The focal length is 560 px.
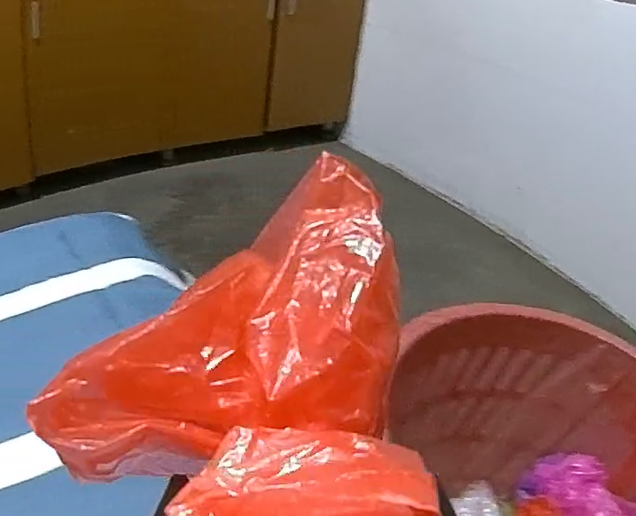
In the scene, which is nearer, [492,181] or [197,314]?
[197,314]

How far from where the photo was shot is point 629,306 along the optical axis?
4.282ft

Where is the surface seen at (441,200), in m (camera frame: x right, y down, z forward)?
(0.402, -0.194, 1.785)

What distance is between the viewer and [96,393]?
99 millimetres

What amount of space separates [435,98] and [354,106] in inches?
15.48

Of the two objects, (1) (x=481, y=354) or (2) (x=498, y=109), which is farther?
(2) (x=498, y=109)

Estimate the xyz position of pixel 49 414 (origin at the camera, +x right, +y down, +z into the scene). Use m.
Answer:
(-0.053, 0.029, 0.097)

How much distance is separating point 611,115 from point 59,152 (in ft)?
4.897

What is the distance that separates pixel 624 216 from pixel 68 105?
4.979 feet

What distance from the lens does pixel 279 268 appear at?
11.3 centimetres

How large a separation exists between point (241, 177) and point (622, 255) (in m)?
1.137

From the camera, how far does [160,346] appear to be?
10.4 centimetres

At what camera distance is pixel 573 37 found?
1.266 meters

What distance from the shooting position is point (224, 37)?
5.280 feet

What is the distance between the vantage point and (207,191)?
1.614 metres

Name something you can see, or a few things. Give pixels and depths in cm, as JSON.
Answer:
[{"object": "crumpled red plastic bag", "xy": [272, 416], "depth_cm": 9.9}, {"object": "pink basket", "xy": [498, 344], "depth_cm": 40.3}]

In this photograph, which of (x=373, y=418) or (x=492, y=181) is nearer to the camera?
(x=373, y=418)

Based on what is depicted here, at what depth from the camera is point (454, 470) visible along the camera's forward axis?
0.437 metres
